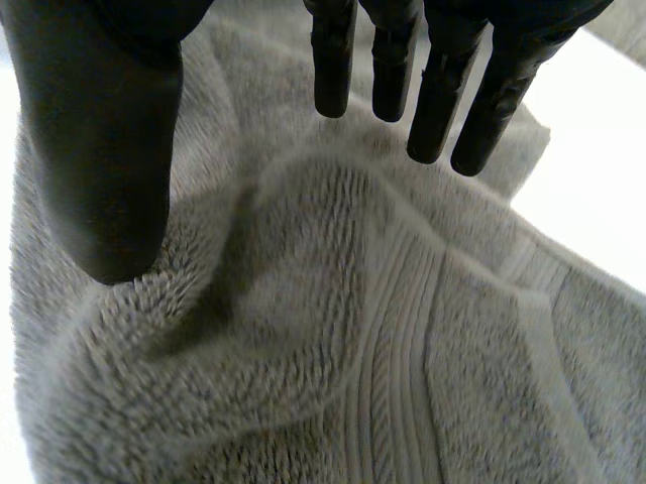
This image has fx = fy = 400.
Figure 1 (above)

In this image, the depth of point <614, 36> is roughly 0.528 m.
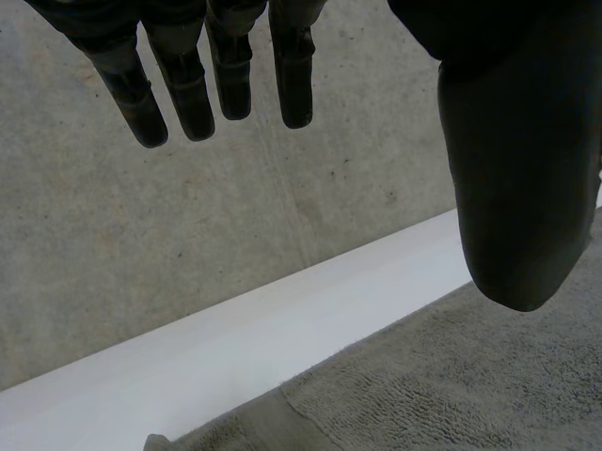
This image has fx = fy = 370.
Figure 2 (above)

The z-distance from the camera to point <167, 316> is 0.603 m.
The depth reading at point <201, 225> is 0.619 m.
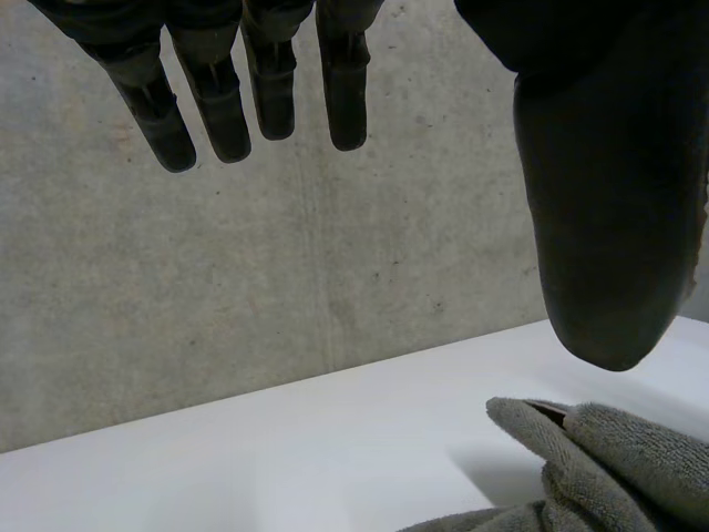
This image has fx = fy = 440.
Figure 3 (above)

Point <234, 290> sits 0.668 m from the camera.
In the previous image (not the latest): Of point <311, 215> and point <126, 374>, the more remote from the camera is point <311, 215>.
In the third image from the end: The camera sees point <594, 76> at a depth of 0.457 m.
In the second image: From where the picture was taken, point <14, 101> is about 0.524 m away.
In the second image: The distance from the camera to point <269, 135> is 0.658 m.
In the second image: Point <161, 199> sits 0.596 m from the camera.
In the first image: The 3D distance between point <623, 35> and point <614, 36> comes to 0.011 m.
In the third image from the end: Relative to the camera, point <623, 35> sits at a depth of 0.519 m.
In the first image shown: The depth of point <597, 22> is 0.538 m.
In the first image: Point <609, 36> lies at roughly 0.532 m from the camera.
